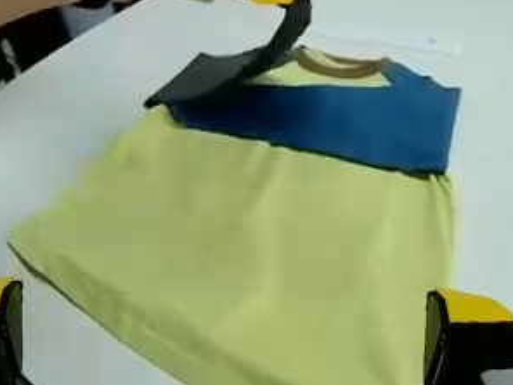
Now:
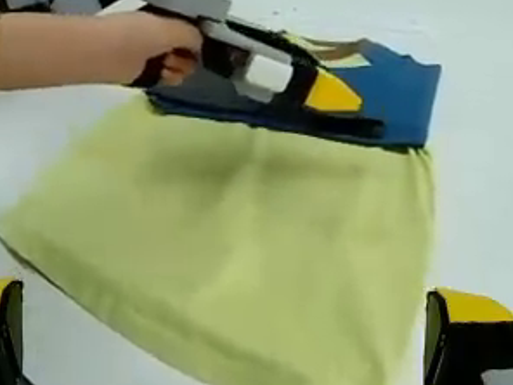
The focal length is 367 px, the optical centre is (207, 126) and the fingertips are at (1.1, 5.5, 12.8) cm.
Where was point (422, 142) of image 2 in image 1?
[443, 168]
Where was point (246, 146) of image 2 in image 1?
[267, 165]
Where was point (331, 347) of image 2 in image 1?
[351, 372]
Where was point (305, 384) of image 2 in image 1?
out of view
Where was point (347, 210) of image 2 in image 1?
[368, 235]
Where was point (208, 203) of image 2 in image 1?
[228, 222]
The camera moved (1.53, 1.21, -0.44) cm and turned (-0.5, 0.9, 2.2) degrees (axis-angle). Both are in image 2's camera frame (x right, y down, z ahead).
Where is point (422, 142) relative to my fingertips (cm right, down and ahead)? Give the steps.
Same point in image 1: (443, 168)
Lens distortion: too large to triangulate
Estimated depth: about 27.5 cm
Right of the camera: about 18.3 cm
Down from the camera: about 1.4 cm
Offset = (right, down, depth) - fingertips = (18.3, 1.4, 27.5) - (1.1, 5.5, 12.8) = (17.2, -4.1, 14.7) cm
Would the fingertips close on that exact spot? no
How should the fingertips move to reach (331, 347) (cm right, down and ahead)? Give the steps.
Same point in image 1: (351, 372)
Lens distortion: too large to triangulate
Estimated depth: about 17.4 cm
Right of the camera: about 7.1 cm
Down from the camera: about 12.7 cm
Offset = (right, down, depth) - fingertips = (7.1, 12.7, 17.4) - (1.1, 5.5, 12.8) = (6.0, 7.2, 4.6) cm
Would the fingertips close on that exact spot? no
